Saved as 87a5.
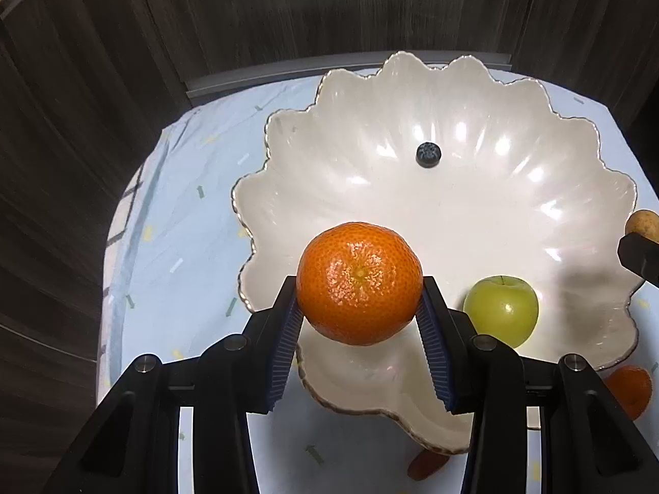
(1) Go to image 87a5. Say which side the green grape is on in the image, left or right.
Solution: right
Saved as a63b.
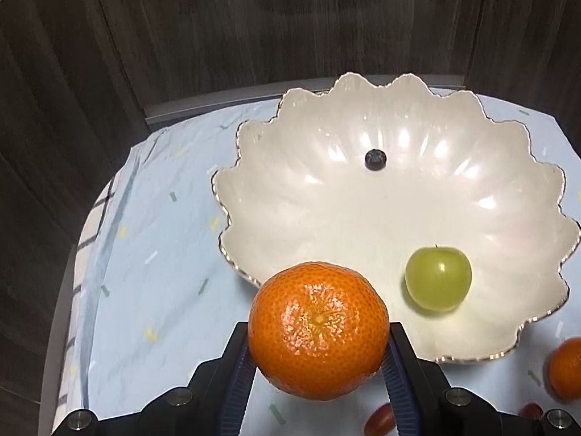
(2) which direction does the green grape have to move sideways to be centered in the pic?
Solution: left
